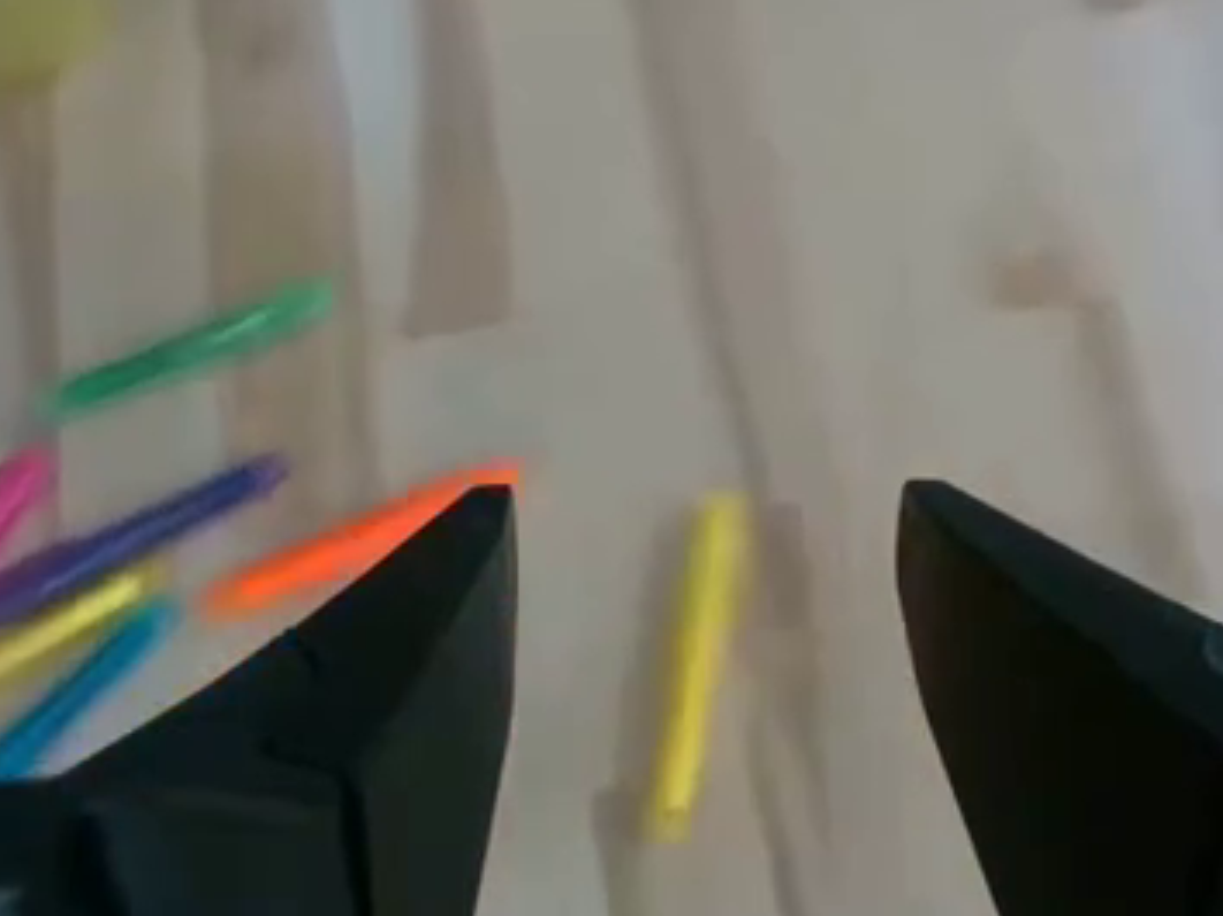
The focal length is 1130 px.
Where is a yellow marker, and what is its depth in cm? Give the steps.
Position in the image: (723, 520)
Edges: (661, 839), (730, 497)
Size in pixels = √((730 - 661)² + (839 - 497)²) = 349 px
Physical size ≈ 9.1 cm
Depth = focal length · physical size / size in pixels = 1130 · 9.1 / 349 = 29.5 cm
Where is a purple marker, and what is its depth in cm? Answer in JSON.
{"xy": [70, 565], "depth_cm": 29.6}
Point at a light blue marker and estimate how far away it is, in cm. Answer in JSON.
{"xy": [43, 724], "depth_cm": 28.4}
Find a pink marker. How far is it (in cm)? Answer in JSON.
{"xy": [12, 492], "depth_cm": 30.3}
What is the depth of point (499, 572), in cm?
9.0
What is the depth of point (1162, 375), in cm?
33.1
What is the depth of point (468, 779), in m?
0.083
